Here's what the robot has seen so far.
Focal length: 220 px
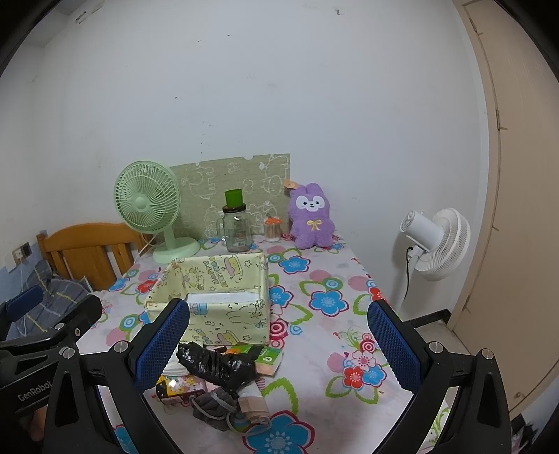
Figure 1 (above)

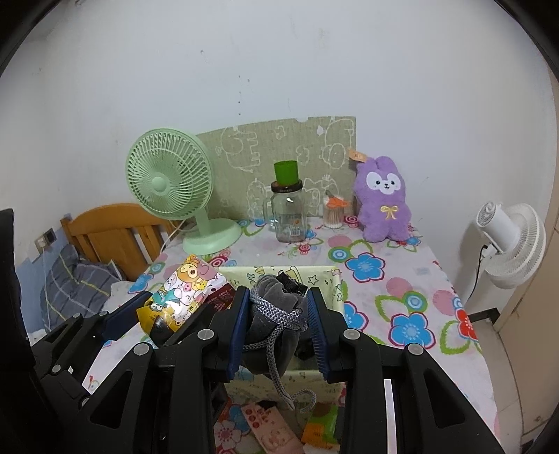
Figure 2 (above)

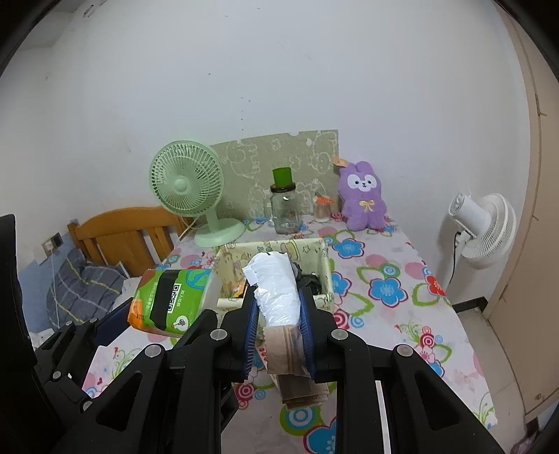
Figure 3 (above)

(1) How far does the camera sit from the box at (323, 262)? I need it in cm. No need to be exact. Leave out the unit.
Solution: 34
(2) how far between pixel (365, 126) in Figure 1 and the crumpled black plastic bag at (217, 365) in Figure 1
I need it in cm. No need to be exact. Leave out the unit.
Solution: 82
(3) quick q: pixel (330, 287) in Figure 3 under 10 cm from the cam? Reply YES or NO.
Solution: NO
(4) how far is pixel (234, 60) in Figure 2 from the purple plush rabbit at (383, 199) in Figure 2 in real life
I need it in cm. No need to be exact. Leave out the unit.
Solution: 53
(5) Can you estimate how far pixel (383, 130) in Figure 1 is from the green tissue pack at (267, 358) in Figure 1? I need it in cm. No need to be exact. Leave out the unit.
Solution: 81
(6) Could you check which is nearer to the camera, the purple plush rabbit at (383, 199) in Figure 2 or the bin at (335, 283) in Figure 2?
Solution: bin
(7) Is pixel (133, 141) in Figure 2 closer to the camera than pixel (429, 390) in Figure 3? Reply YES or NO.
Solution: NO
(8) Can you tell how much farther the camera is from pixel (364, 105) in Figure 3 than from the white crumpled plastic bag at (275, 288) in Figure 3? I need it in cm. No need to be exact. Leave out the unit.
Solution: 44
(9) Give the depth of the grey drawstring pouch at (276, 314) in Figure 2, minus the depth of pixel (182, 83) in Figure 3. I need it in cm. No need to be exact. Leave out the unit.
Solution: -45
